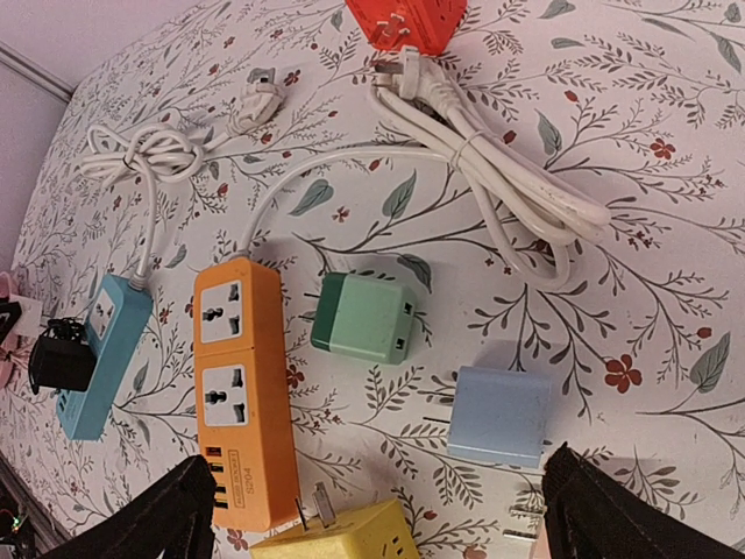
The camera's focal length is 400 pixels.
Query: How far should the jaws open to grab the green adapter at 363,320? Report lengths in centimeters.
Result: 4.9 cm
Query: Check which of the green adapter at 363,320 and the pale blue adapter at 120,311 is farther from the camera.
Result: The pale blue adapter
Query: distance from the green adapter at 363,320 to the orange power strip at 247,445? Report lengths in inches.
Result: 3.7 in
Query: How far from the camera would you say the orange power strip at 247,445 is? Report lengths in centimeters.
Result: 19.2 cm
